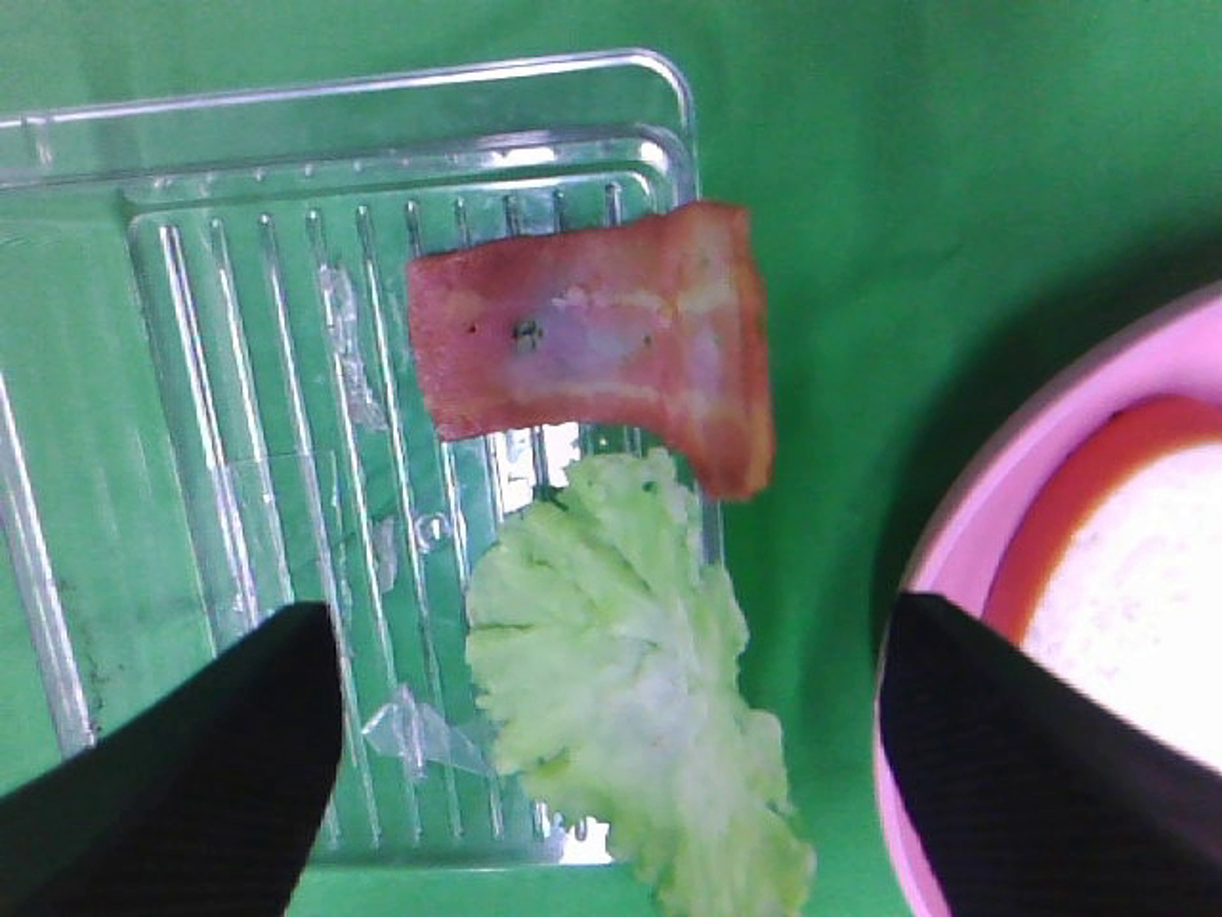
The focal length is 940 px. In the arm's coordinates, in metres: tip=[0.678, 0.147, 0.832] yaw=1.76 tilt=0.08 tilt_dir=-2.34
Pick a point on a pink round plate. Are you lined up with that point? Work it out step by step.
Pink round plate: pixel (1169, 354)
Going straight down, the gripper lands at: (618, 456)
Gap right in the picture ≈ 0.109 m
Gap up in the picture ≈ 0.024 m
Picture right, in the arm's axes = (cos(yaw), sin(yaw)) = (cos(1.76), sin(1.76)) = (-0.188, 0.982)
Picture up, in the arm's axes = (-sin(yaw), cos(yaw)) = (-0.982, -0.188)
Move = gap right × picture right + gap up × picture up = 0.109 × (-0.188, 0.982) + 0.024 × (-0.982, -0.188) = (-0.044, 0.103) m
Goal = tip + move = (0.678, 0.147) + (-0.044, 0.103) = (0.634, 0.250) m
Distance to move = √((-0.044)² + 0.103²) = 0.112 m
Lined up (within 0.02 m)? 0.112 ≥ 0.02, so no
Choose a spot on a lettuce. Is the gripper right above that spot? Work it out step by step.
Lettuce: pixel (608, 639)
Going straight down, the gripper lands at: (618, 456)
Gap right in the picture ≈ -0.002 m
Gap up in the picture ≈ -0.046 m
Picture right, in the arm's axes = (cos(yaw), sin(yaw)) = (cos(1.76), sin(1.76)) = (-0.188, 0.982)
Picture up, in the arm's axes = (-sin(yaw), cos(yaw)) = (-0.982, -0.188)
Move = gap right × picture right + gap up × picture up = -0.002 × (-0.188, 0.982) + (-0.046) × (-0.982, -0.188) = (0.046, 0.007) m
Goal = tip + move = (0.678, 0.147) + (0.046, 0.007) = (0.724, 0.154) m
Distance to move = √(0.046² + 0.007²) = 0.047 m
Lined up (within 0.02 m)? 0.047 ≥ 0.02, so no
